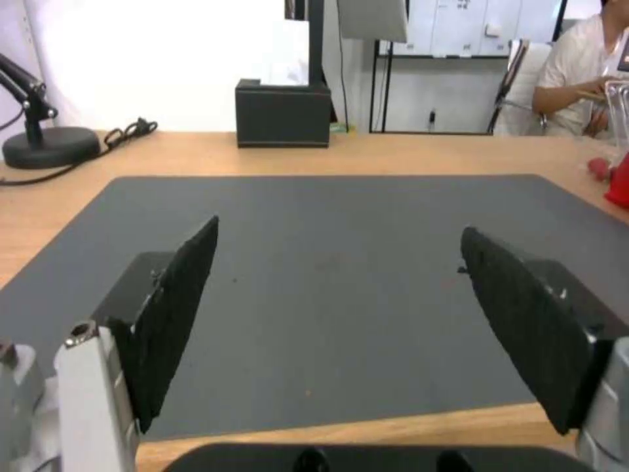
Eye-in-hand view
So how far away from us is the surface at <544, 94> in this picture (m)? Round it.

1.78 metres

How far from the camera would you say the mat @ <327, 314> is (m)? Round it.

0.32 metres

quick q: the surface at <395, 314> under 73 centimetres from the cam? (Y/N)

Y

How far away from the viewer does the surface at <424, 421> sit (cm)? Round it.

24 centimetres

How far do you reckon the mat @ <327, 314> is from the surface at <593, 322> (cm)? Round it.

25 centimetres

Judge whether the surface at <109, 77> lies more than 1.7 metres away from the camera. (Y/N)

N

